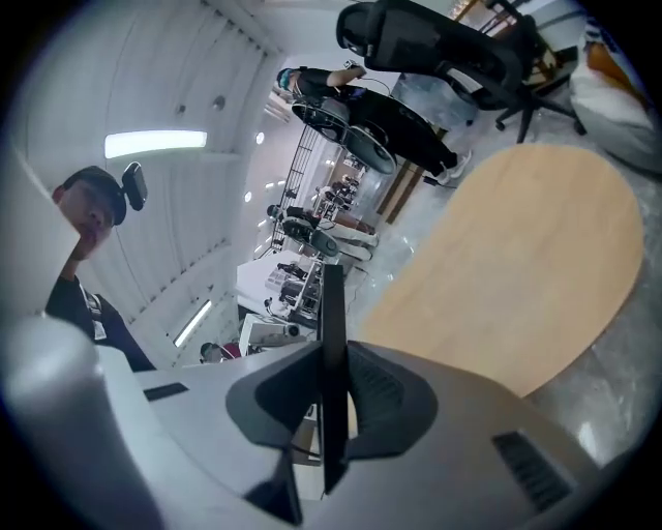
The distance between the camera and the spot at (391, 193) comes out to 2.14 m.
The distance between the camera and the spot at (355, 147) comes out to 1.03 m.
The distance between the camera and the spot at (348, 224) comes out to 2.60 m.
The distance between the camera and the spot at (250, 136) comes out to 2.05 m.
